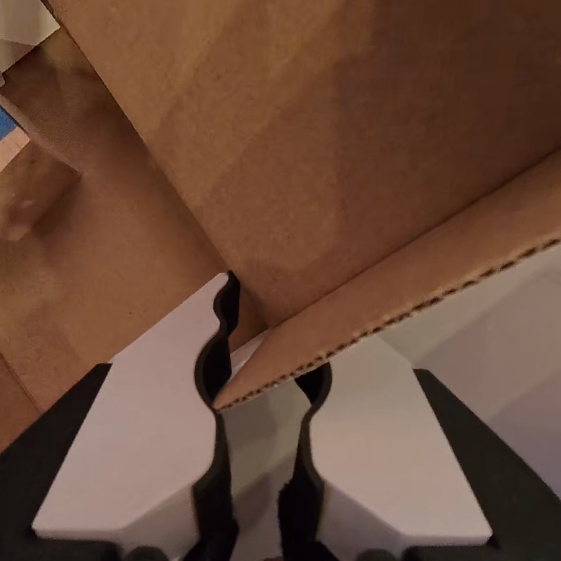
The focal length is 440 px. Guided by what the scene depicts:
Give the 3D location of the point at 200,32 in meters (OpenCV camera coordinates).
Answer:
(-0.019, -0.055, 0.106)

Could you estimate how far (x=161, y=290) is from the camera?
0.587ft

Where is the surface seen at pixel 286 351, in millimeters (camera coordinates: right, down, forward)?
(1, 14, 86)

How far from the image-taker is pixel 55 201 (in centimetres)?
17.9

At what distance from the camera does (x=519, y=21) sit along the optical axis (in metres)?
0.076

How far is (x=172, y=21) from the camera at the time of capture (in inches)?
4.29

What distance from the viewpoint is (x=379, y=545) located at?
6.1 centimetres

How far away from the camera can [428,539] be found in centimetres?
6.0

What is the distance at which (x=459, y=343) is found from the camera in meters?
0.178

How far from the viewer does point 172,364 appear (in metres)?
0.092

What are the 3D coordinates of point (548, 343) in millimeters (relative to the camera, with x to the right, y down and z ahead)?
(105, 26, 177)

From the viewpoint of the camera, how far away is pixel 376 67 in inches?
3.50
